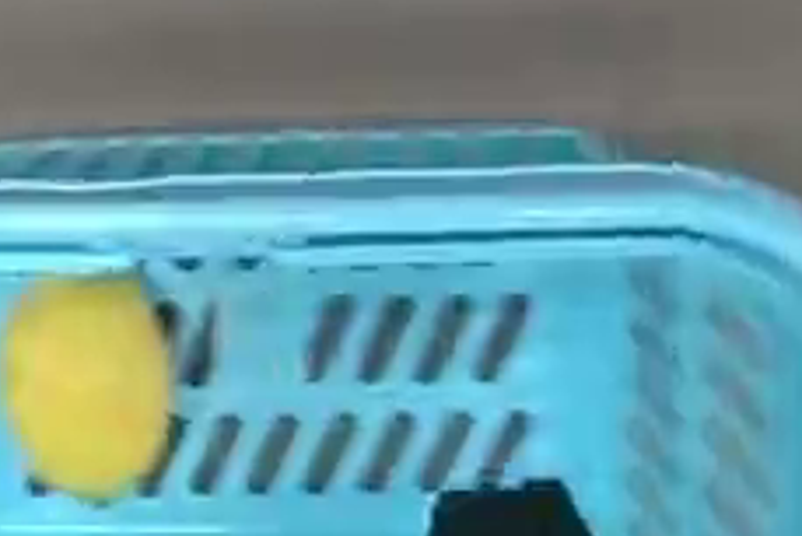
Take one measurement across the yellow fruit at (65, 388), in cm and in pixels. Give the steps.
Real size ≈ 5.6 cm
Endpoints: (5, 388), (169, 388)
Size in the image = 169 − 5 = 164 px
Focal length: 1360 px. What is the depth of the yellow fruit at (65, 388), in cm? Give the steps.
Distance = focal length × real size / size in the image = 1360 × 5.6 / 164 = 46.4 cm
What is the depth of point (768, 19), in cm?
46.7
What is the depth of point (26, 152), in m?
0.473
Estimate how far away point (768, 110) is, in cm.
47.4
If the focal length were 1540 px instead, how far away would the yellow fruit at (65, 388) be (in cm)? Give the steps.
Distance = focal length × real size / size in the image = 1540 × 5.6 / 164 = 52.6 cm
